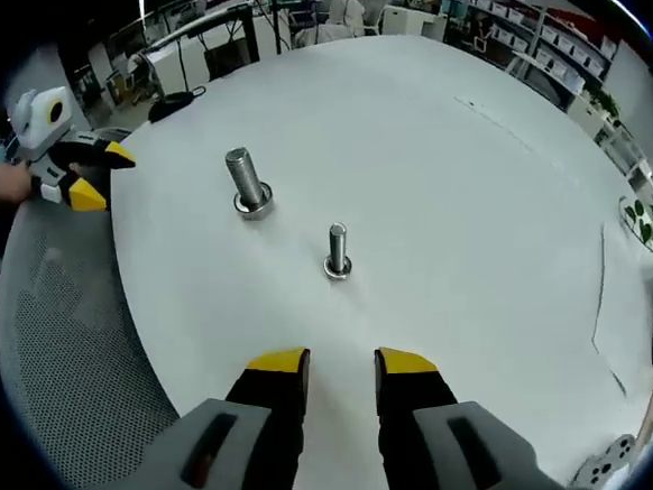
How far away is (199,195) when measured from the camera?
236mm

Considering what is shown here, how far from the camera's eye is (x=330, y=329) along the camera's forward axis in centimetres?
16.6

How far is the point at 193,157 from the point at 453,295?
0.345 meters

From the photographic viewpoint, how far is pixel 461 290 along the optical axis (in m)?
0.173

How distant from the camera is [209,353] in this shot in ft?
0.515

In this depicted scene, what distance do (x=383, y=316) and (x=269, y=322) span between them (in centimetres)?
8.5

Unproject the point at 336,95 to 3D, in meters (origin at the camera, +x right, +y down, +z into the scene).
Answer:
(0.014, -0.241, 0.328)

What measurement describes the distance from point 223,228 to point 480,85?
64.2cm

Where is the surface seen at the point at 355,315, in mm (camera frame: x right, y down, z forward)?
(21, 52, 170)

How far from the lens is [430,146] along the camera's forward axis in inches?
10.27

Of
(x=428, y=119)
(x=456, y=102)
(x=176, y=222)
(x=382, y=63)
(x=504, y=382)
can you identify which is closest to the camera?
(x=504, y=382)

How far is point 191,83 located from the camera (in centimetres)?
150.2

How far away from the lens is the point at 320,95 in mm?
330

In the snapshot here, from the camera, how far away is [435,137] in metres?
0.271

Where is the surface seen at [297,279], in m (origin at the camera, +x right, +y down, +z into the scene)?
(-0.023, 0.027, 0.185)

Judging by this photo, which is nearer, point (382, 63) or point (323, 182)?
point (323, 182)

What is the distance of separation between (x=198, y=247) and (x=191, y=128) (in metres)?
0.252

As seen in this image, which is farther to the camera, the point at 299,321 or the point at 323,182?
the point at 323,182

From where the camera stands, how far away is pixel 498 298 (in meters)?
0.167

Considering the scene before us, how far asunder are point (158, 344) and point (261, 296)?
4.42 inches

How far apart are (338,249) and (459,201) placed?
0.158 meters

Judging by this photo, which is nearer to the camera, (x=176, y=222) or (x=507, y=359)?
(x=507, y=359)

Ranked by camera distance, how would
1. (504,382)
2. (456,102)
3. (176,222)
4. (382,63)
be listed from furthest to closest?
(382,63)
(456,102)
(176,222)
(504,382)
